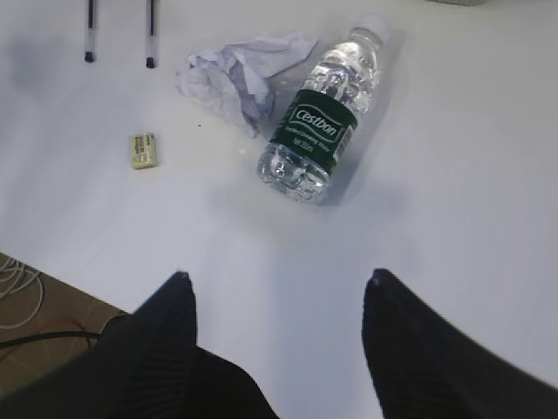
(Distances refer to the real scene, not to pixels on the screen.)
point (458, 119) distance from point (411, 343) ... 34.7 cm
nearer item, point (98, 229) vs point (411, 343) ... Point (411, 343)
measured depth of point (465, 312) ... 34.8 cm
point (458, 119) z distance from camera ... 38.8 cm
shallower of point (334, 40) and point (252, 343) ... Point (252, 343)
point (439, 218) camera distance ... 36.9 cm
